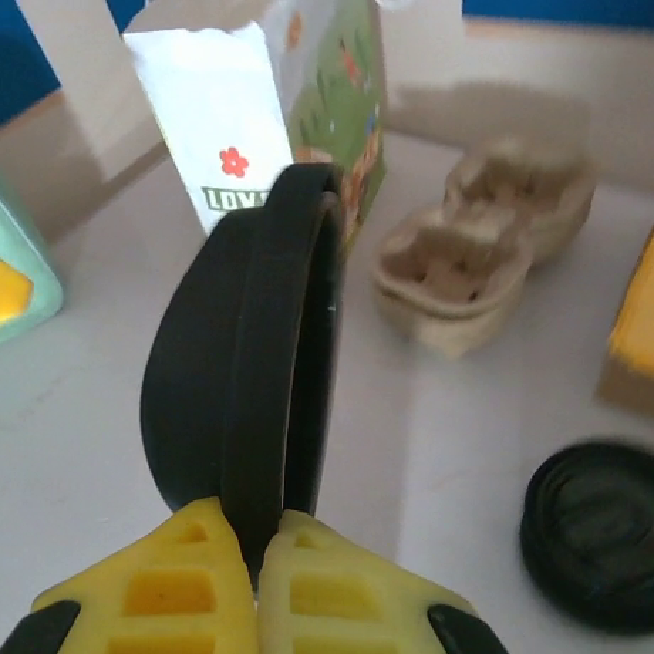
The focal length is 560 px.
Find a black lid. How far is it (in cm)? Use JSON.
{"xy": [614, 519], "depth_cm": 31.0}
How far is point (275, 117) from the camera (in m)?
0.392
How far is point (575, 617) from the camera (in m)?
0.307
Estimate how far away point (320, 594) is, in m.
0.072
